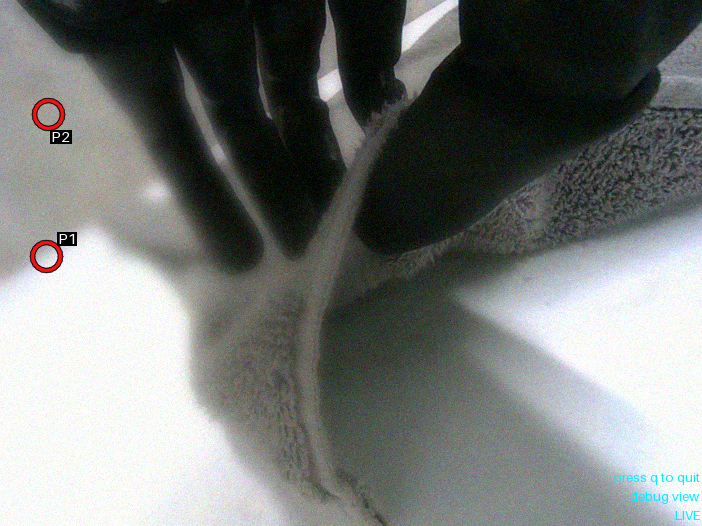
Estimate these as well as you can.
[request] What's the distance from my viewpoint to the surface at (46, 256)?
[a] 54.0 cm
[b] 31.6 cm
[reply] a
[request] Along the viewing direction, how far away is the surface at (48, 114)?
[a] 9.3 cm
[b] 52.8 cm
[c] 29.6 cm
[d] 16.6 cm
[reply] b
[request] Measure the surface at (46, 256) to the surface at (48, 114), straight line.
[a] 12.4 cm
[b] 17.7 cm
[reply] b
